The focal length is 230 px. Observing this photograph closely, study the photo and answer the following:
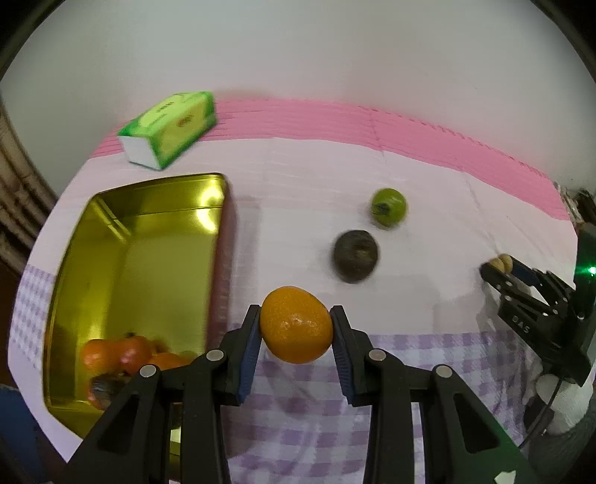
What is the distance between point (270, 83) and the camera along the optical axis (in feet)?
1.098

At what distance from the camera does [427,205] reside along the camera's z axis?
0.235m

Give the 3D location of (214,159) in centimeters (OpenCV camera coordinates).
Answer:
(-10.5, -12.1, 26.6)

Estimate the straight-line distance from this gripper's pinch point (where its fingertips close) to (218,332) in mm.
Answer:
51

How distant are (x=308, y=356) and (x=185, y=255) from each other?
0.150 m

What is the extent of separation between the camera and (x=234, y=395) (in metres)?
0.061

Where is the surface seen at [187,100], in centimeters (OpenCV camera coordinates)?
(-15.6, -22.1, 25.0)

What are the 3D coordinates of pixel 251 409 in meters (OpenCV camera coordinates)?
(-0.032, 0.112, 0.136)

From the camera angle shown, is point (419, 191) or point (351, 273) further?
point (419, 191)

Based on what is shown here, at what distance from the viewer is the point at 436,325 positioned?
16.7 cm

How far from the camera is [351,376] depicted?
0.225 ft

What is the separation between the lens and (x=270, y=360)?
0.155m

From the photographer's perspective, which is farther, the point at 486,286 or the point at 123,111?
the point at 123,111

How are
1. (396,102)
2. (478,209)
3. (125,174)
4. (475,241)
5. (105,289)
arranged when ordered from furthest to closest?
(396,102)
(125,174)
(478,209)
(475,241)
(105,289)

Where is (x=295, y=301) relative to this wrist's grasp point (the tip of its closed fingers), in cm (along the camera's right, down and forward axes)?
(0.0, -1.3, -2.7)

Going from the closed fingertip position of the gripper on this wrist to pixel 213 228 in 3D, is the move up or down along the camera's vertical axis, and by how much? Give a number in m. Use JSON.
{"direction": "up", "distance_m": 0.059}

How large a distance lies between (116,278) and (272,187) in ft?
0.631

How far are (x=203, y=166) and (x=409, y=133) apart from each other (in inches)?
12.96

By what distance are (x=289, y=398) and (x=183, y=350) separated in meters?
0.089

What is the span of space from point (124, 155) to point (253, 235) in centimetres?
30.8

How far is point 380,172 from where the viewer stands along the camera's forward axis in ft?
0.847

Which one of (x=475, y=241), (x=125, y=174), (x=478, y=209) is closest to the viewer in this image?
(x=475, y=241)

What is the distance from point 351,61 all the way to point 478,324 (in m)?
0.421

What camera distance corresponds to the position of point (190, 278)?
183 mm

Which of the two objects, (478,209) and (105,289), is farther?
(478,209)

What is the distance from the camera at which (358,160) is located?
269mm

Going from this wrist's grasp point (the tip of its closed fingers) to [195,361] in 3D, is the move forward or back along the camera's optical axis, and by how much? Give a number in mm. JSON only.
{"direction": "back", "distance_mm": 60}
